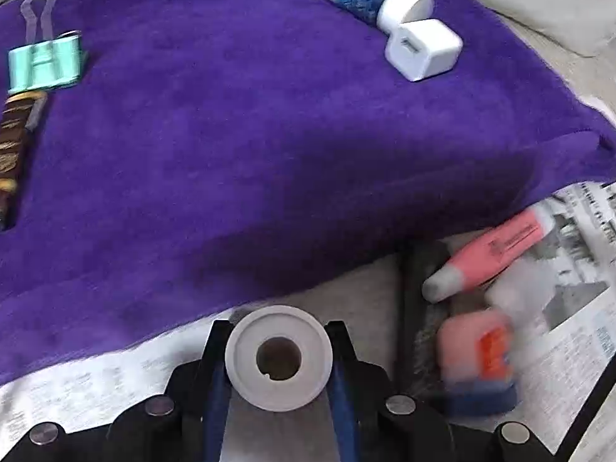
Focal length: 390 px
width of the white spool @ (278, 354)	0.028 meters.
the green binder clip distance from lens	0.164 meters.
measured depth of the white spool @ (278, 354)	0.103 meters.
